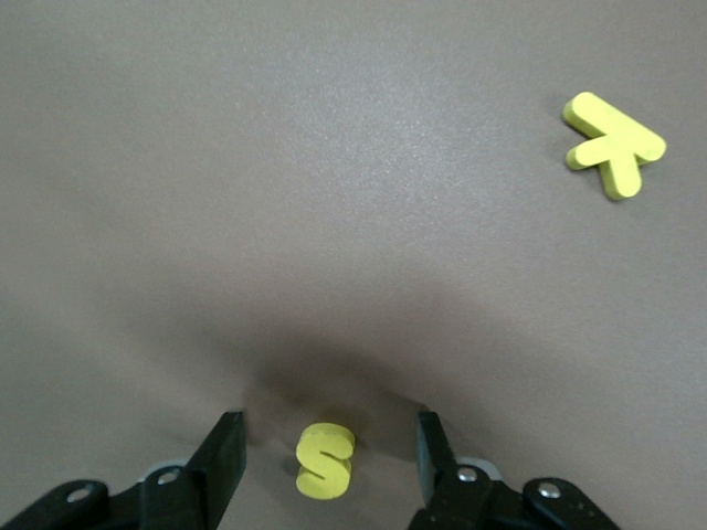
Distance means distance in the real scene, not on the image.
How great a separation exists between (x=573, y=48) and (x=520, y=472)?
14.6 cm

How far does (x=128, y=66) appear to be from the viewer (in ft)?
0.49

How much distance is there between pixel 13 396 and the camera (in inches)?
6.30

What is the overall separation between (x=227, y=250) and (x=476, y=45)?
0.360 ft

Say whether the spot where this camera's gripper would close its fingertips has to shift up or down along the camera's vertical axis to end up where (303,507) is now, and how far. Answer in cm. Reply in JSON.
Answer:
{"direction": "down", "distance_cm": 2.5}

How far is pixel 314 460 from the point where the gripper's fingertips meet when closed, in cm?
1.6

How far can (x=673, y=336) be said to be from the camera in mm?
144

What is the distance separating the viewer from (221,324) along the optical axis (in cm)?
15.3

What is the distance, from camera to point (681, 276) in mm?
143

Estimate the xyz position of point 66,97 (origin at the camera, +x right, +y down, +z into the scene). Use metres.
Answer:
(-0.103, -0.061, 0.151)

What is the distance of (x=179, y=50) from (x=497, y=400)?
165 mm

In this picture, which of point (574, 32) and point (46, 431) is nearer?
point (574, 32)

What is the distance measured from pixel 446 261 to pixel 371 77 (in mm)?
67

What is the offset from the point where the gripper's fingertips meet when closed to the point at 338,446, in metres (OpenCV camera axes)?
(0.004, -0.001, -0.016)

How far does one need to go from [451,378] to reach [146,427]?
11.3 cm

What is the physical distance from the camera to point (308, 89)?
14.6 centimetres

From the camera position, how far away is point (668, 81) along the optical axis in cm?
13.9

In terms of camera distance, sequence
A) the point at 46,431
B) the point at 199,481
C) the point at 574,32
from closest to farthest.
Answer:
the point at 199,481, the point at 574,32, the point at 46,431

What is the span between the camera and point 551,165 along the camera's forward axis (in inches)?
5.62

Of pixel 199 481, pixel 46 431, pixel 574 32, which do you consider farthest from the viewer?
pixel 46 431

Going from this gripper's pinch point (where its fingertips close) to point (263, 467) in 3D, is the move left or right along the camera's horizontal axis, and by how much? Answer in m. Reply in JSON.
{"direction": "left", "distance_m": 0.024}

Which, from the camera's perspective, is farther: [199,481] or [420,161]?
[420,161]

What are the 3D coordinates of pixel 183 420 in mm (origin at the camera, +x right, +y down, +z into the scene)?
(-64, 55, 157)

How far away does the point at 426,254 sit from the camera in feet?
0.48

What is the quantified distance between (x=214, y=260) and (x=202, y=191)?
2.4cm

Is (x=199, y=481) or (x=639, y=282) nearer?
(x=199, y=481)

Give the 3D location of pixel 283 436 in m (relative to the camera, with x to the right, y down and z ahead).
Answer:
(-0.027, 0.061, 0.155)
